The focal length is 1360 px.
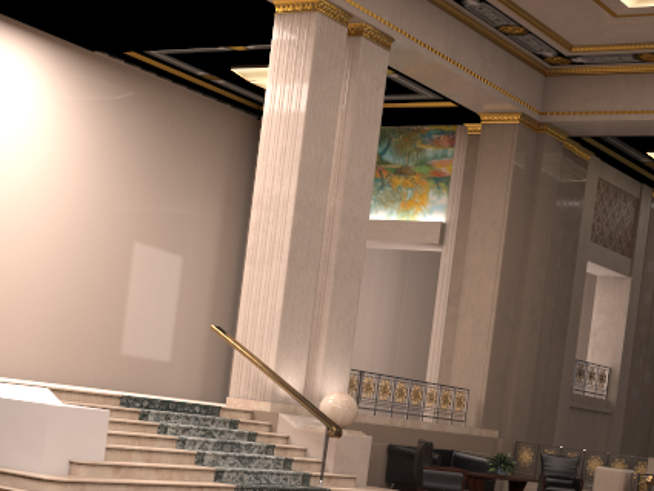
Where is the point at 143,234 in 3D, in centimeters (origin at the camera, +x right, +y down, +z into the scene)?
(-313, -15, 2383)

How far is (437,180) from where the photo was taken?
24441 mm

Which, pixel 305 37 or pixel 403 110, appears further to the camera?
pixel 403 110

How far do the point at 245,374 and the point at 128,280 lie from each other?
617 centimetres

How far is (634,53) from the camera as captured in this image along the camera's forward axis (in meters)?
21.7

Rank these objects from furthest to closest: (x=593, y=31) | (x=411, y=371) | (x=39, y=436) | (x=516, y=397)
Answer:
(x=411, y=371) > (x=516, y=397) > (x=593, y=31) > (x=39, y=436)

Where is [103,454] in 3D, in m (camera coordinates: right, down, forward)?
(-2.24, 2.10, 13.60)

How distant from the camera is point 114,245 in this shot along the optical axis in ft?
76.3

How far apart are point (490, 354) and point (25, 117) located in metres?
8.23

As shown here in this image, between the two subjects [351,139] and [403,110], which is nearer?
[351,139]

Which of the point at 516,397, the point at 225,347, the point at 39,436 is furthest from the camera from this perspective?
the point at 225,347

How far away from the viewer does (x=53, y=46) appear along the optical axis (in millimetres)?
22128

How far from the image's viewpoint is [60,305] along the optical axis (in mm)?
22289

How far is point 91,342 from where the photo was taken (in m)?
22.8

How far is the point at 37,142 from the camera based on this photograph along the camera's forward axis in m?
21.9

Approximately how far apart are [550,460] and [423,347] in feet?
34.9

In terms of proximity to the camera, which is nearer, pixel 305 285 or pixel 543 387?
pixel 305 285

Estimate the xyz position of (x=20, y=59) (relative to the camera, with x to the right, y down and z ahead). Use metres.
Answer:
(-4.63, -2.77, 21.60)

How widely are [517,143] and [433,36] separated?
10.7 ft

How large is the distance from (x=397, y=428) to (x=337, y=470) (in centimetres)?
321

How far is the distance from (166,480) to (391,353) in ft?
54.6

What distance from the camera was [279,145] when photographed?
59.7 ft

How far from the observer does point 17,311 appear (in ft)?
70.7
